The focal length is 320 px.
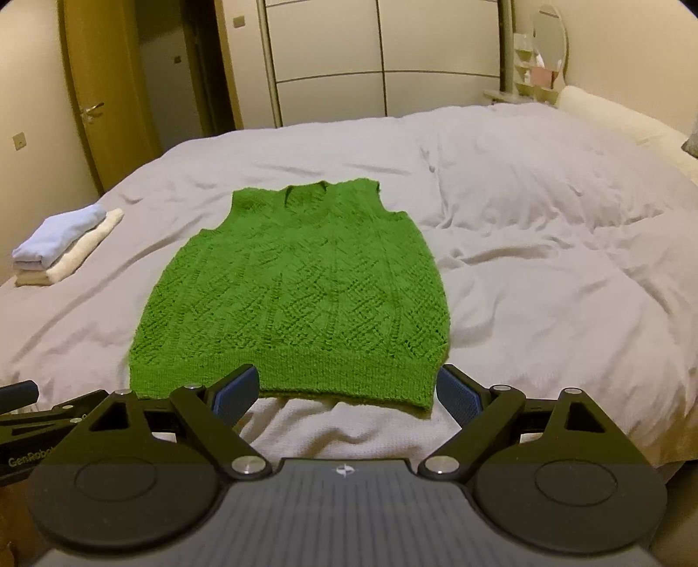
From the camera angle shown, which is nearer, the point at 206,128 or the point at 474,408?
the point at 474,408

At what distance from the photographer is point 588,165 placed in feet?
1.92

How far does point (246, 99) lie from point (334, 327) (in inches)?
88.64

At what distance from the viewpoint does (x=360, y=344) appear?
336 mm

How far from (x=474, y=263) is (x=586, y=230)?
289 mm

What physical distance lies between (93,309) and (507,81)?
8.254 ft

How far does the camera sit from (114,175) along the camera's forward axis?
5.320 feet

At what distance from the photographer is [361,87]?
1.91 metres

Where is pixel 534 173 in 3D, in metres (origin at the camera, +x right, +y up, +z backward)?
(0.384, 0.253, -0.557)

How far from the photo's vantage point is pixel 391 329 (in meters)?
0.34

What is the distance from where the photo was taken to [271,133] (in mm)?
1232

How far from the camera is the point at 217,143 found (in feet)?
3.98

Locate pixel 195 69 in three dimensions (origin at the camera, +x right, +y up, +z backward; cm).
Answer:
(-155.3, 234.7, -249.2)

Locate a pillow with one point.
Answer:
(627, 117)

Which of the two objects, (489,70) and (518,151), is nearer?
(518,151)

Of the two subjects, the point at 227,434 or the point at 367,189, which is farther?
the point at 367,189

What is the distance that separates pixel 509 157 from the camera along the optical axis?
1.996ft

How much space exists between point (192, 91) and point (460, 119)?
9.725 feet
